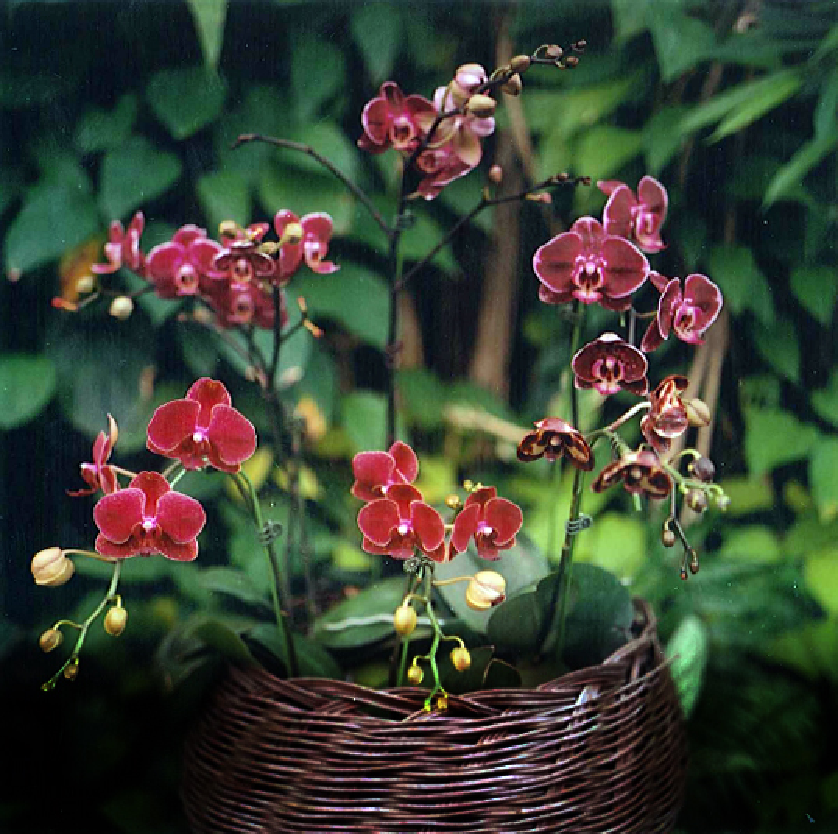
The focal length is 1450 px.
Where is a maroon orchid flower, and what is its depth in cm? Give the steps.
Pixel: (589, 267)
Edges: (533, 262), (648, 272)
Size in the image = √((648 - 533)² + (272 - 262)²) = 115 px
Actual size ≈ 6.4 cm
Depth = focal length × actual size / size in the image = 1450 × 6.4 / 115 = 80.7 cm
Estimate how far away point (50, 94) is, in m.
0.905
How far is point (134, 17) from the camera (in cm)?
90.5
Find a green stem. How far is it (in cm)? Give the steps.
Pixel: (274, 577)
Edges: (243, 473), (296, 675)
Size in the image = √((296 - 243)² + (675 - 473)²) = 209 px
Actual size ≈ 12.3 cm
Depth = focal length × actual size / size in the image = 1450 × 12.3 / 209 = 85.3 cm
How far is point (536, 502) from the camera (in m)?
0.974
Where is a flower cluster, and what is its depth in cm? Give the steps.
Pixel: (225, 265)
Edges: (94, 268), (337, 265)
Size in the image = √((337 - 94)² + (268 - 265)²) = 243 px
Actual size ≈ 14.4 cm
Depth = focal length × actual size / size in the image = 1450 × 14.4 / 243 = 85.9 cm
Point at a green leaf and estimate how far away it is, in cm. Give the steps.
Pixel: (689, 660)
Edges: (687, 716), (690, 614)
Size in the image = √((690 - 687)² + (716 - 614)²) = 102 px
Actual size ≈ 6.5 cm
Depth = focal length × actual size / size in the image = 1450 × 6.5 / 102 = 92.4 cm
